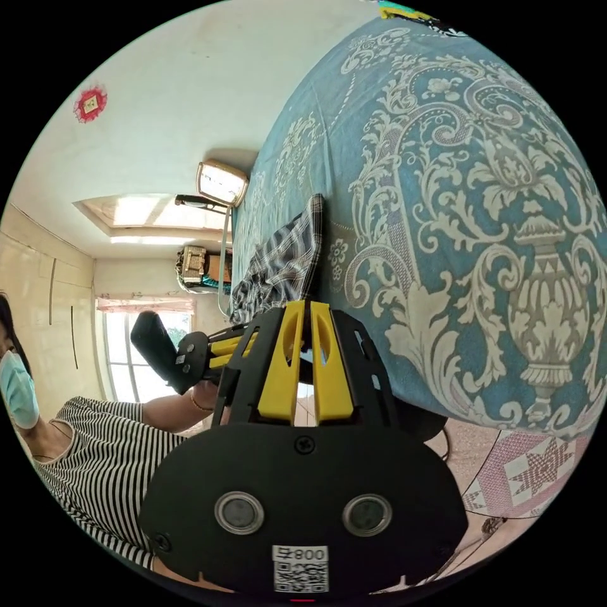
Question: Checking: how far is the point at <385, 195> from my camera right now? Reply in plain English.
Answer: Depth: 188 millimetres.

Question: The point at <197, 270> — depth? Reply in plain English.
Answer: About 2536 millimetres.

Question: Give me the depth of the point at <394, 203>. Reply in plain English.
Answer: Its depth is about 176 millimetres.

Question: Tell me how far it is between the point at <331, 451> and the point at <394, 332>. Reply in plain English.
Answer: About 163 millimetres.

Question: how far the point at <385, 195> from the point at <262, 387>
Reply in plain English.
Answer: Estimated: 245 millimetres.

Question: Which object, the point at <262, 387> or the point at <331, 451>, has more distance to the camera? Reply in plain English.
Answer: I think the point at <262, 387>.

Question: The point at <246, 199> and the point at <394, 203>: distance? Reply in plain English.
Answer: That's roughly 1271 millimetres.

